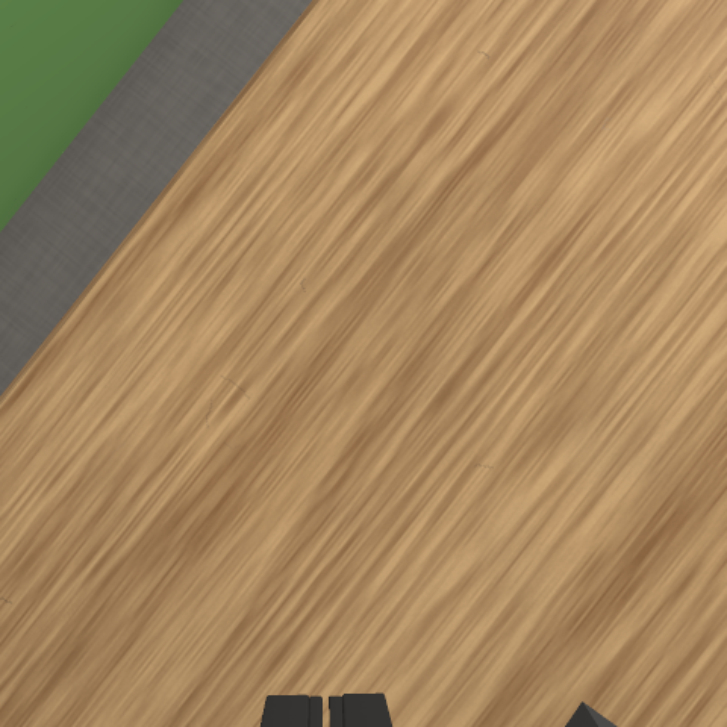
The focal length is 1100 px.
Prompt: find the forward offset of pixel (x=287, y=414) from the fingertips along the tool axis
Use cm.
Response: 7.5

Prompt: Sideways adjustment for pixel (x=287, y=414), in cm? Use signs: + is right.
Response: -0.8

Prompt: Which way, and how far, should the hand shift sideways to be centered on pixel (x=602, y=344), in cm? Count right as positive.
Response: 6.0

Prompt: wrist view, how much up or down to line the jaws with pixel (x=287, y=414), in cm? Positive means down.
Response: -2.5

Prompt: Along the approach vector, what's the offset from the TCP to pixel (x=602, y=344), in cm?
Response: 7.4

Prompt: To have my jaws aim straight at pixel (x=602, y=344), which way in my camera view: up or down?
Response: up

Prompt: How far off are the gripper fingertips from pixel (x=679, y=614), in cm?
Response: 9.1

